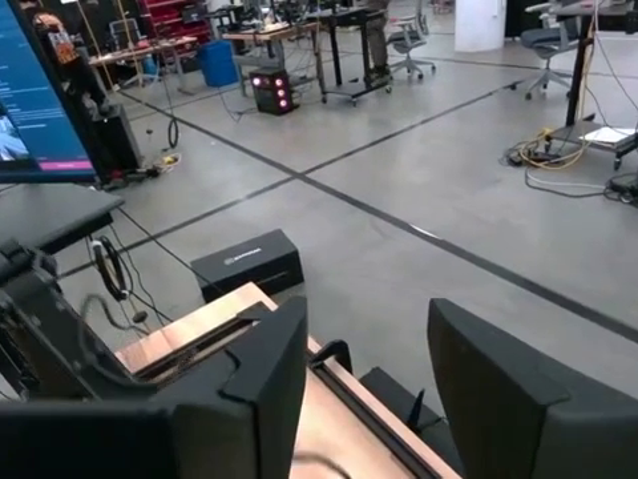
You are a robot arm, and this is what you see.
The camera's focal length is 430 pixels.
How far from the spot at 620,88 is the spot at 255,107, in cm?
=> 393
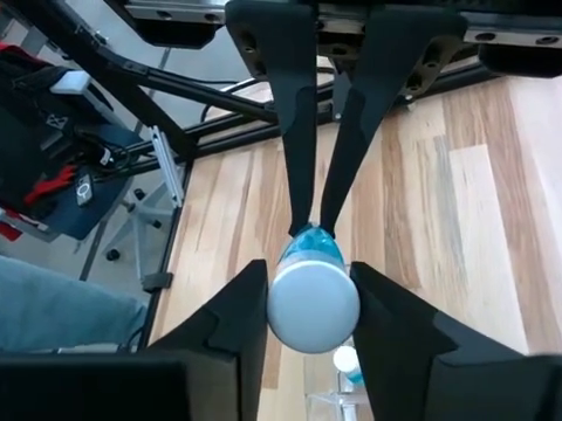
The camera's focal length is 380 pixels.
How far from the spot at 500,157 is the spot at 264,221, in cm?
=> 33
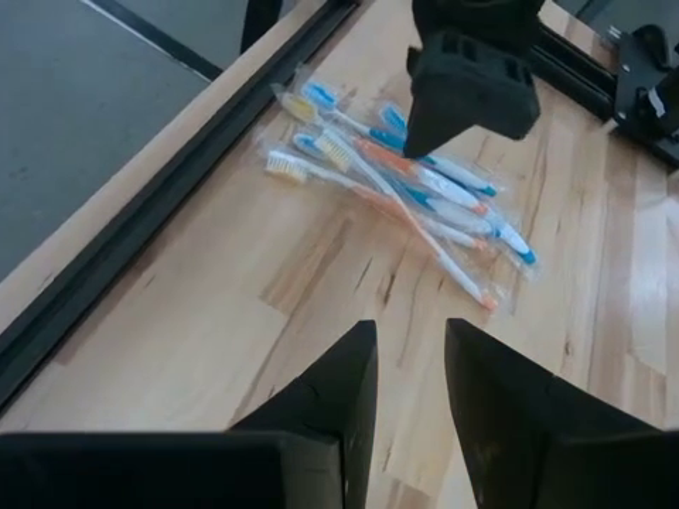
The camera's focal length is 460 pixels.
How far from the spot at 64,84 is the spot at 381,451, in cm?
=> 143
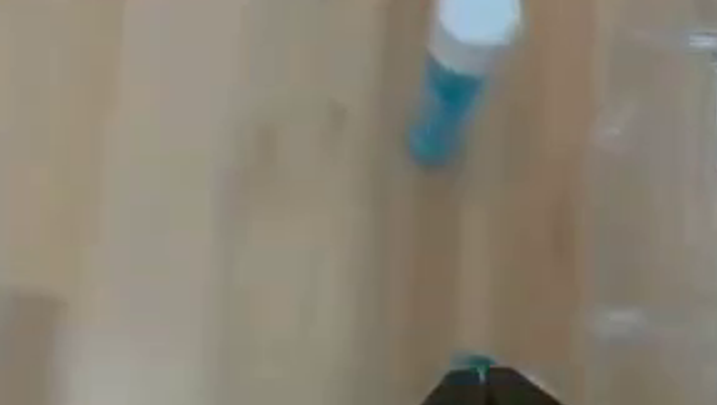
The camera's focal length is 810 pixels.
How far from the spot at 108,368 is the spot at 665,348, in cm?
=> 19
